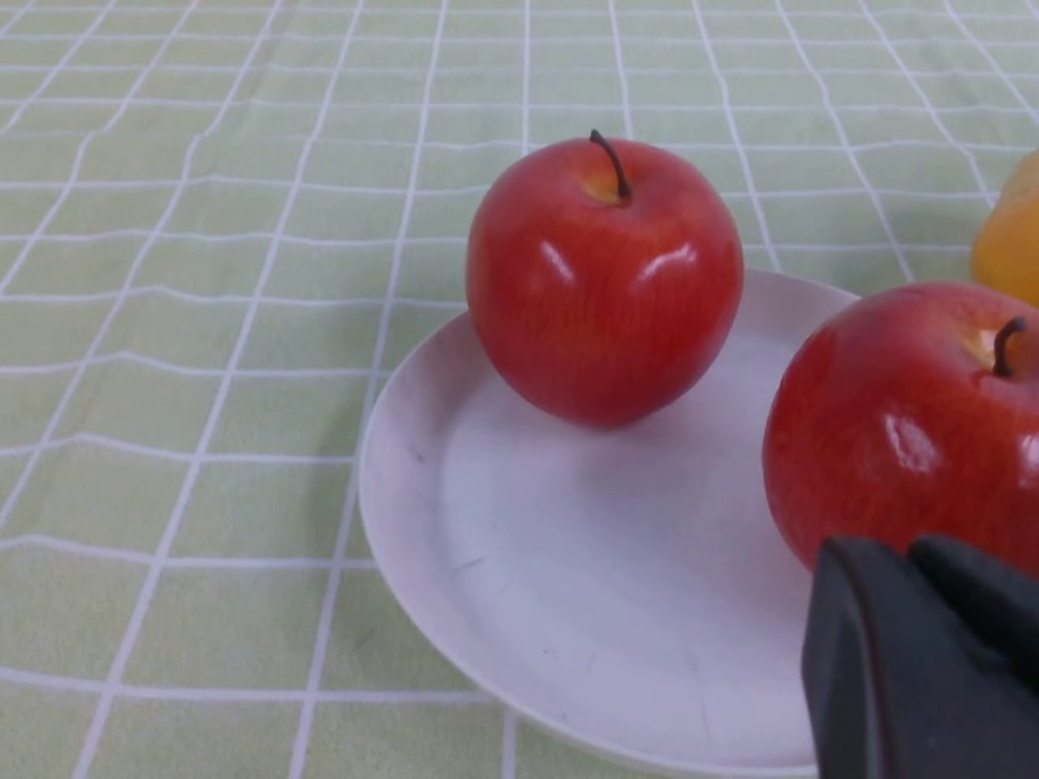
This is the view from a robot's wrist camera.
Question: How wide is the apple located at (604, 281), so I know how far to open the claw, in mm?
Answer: Maybe 78mm.

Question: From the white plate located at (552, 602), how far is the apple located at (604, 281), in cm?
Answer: It's about 8.5cm.

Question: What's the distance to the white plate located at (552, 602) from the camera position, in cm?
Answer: Somewhere near 25.6cm.

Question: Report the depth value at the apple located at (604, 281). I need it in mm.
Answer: About 254mm.

